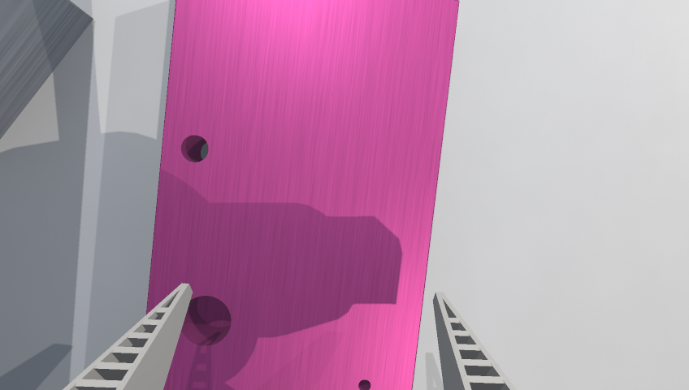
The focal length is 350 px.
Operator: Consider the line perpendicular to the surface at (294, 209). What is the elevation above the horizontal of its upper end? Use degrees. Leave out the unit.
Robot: 90
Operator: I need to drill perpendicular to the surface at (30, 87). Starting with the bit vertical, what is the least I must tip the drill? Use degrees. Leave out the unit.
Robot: 90
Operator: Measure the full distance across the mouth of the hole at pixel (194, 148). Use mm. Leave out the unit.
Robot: 11
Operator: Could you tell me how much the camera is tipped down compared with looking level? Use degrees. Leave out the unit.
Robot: 87
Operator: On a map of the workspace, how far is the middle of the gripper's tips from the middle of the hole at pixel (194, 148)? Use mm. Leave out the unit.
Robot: 71
